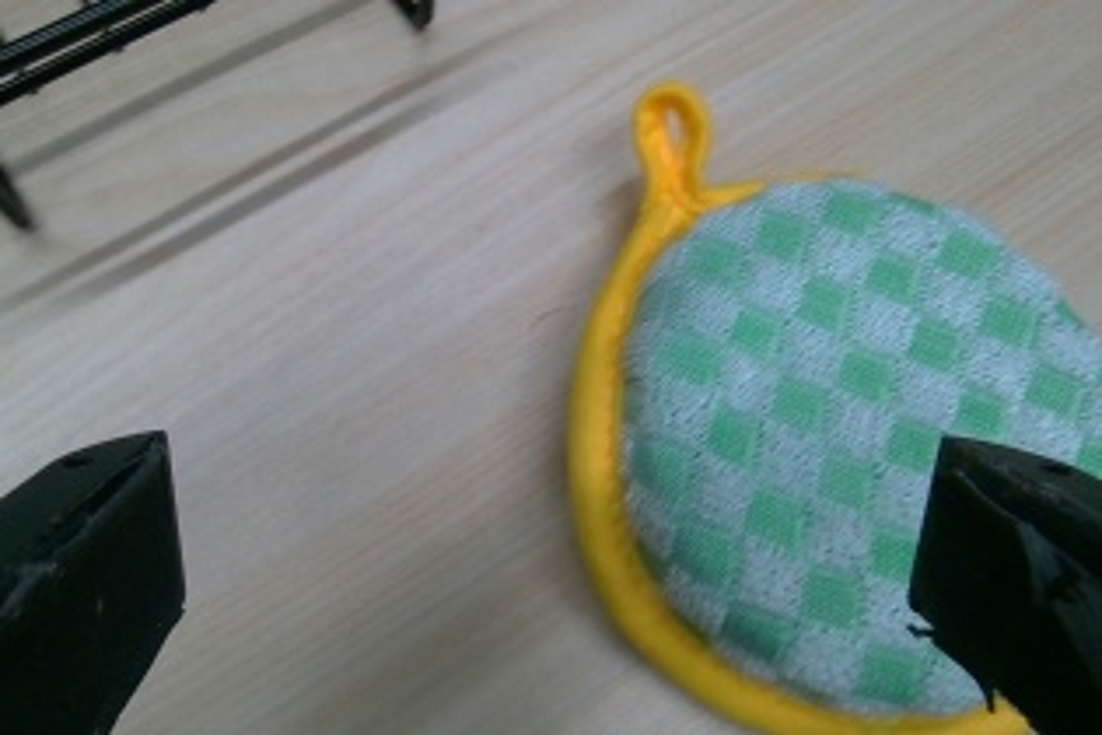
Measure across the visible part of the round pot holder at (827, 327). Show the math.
Physical size ≈ 11.1 cm
Edge pixels: (714, 706), (938, 208)
Size in pixels = √((938 - 714)² + (706 - 208)²) = 546 px
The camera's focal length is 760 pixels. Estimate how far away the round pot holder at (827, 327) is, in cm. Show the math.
Depth = focal length · physical size / size in pixels = 760 · 11.1 / 546 = 15.5 cm
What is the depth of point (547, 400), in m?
0.17
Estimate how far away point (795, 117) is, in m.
0.20
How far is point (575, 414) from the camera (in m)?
0.15
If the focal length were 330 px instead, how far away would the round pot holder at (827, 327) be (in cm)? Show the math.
Depth = focal length · physical size / size in pixels = 330 · 11.1 / 546 = 6.7 cm
